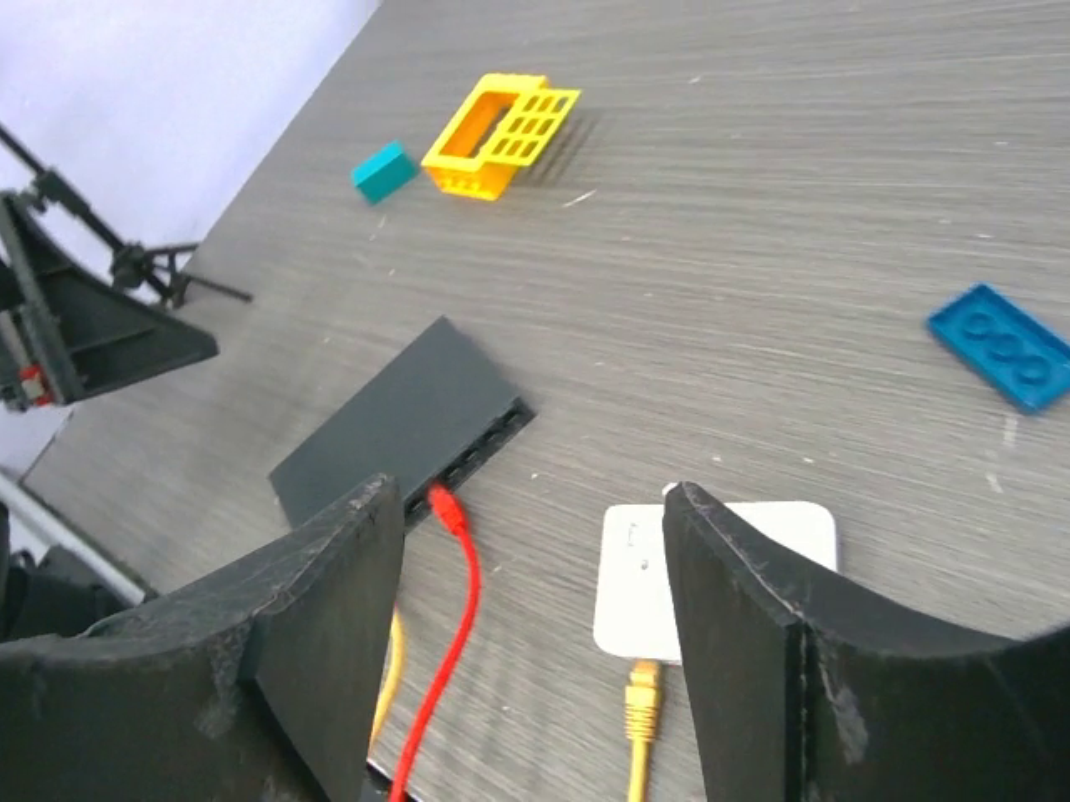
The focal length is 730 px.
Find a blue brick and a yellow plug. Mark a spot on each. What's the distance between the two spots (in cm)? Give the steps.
Blue brick: pixel (985, 329), depth ≈ 32.5 cm
Yellow plug: pixel (641, 694), depth ≈ 30.9 cm
Offset across the image ≈ 22.3 cm
Depth offset = 32.5 - 30.9 = 1.6 cm
Total distance = √(offset across the image² + depth offset²) = √(22.3² + 1.6²) = 22.4 cm
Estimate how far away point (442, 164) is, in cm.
54.1
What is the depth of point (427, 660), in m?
0.378
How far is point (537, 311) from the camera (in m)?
0.466
